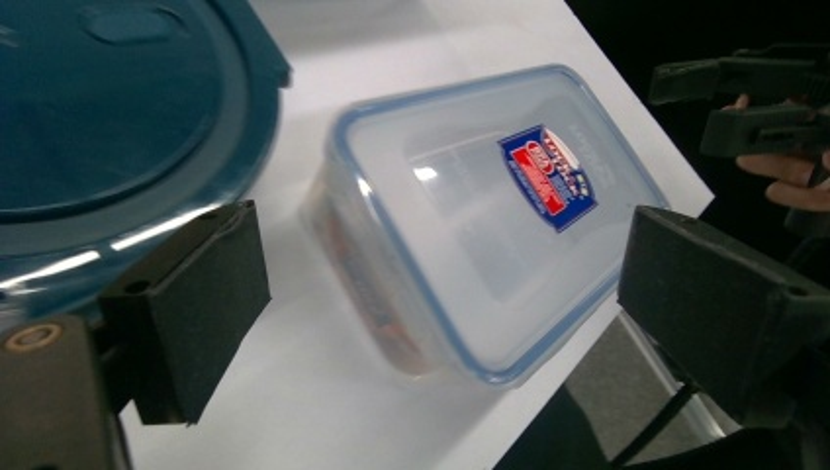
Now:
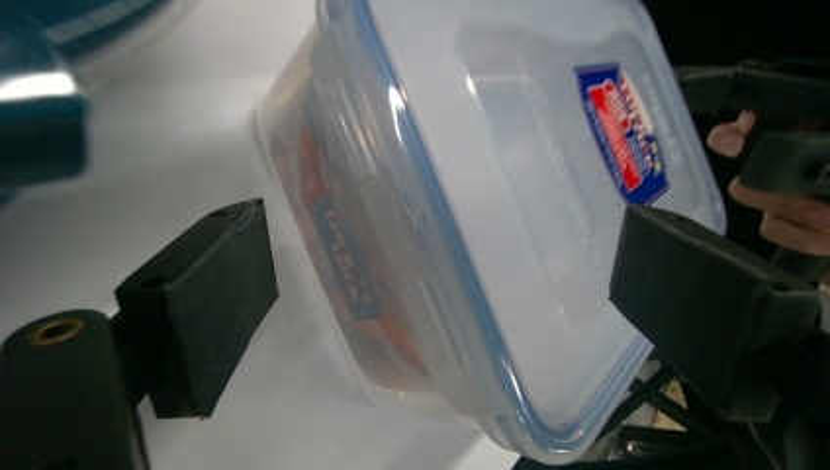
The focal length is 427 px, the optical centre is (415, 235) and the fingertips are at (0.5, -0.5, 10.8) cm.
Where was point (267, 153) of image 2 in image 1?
[311, 231]
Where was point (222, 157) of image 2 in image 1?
[284, 239]
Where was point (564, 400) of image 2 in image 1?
[504, 353]
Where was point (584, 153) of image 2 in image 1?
[508, 198]
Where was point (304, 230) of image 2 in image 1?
[339, 275]
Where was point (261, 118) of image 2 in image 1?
[304, 210]
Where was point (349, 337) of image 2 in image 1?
[377, 341]
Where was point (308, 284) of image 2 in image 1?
[347, 311]
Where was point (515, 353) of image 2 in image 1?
[459, 325]
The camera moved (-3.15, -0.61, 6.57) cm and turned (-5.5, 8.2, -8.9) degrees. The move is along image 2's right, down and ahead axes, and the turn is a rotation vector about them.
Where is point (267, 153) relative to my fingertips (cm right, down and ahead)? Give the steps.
Match in image 1: (311, 231)
Lens distortion: small
Without the rotation = (311, 231) rotated by (5.5, -8.2, 8.9) degrees = (248, 167)
Disparity in x = 248 - 267 = -19 px
Pixels from centre = 248 - 415 = -167 px
Depth = (focal length * move right - pixels from centre * move ahead) / disparity = (427 * (-3.15) - (-167) * 6.57) / (-19) = (-1345.05 - (-1097.19)) / (-19) = -247.86 / (-19) = 13.0 cm
Right of the camera = (x - centre x) * depth / focal length = (267 - 415) * 13.0 / 427 = -4.5 cm
Down from the camera = (y - centre y) * depth / focal length = (153 - 235) * 13.0 / 427 = -2.5 cm
Offset = (right, down, depth) - fingertips = (-4.5, -2.5, 13.0) - (0.5, -0.5, 10.8) = (-5.0, -2.0, 2.2) cm
Between the fingers? no
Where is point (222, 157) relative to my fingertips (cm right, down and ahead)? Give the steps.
Match in image 1: (284, 239)
Lens distortion: small, but the parallax is too slight for a reliable depth
Depth ≈ 13.0 cm
Right of the camera = (x - centre x) * depth / focal length = (222 - 415) * 13.0 / 427 = -5.9 cm
Down from the camera = (y - centre y) * depth / focal length = (157 - 235) * 13.0 / 427 = -2.4 cm
Offset = (right, down, depth) - fingertips = (-5.9, -2.4, 13.0) - (0.5, -0.5, 10.8) = (-6.4, -1.9, 2.2) cm
Between the fingers? no
